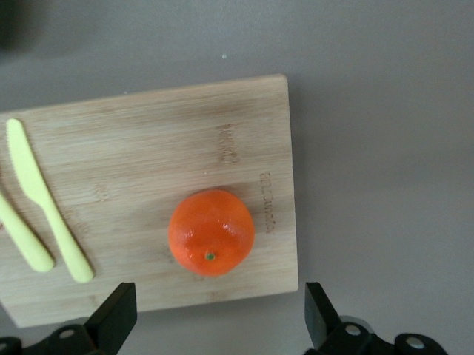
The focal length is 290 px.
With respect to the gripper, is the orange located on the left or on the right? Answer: Left
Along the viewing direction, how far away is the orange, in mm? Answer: Roughly 228 millimetres
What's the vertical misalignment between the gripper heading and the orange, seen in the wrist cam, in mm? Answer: Up: 18 millimetres
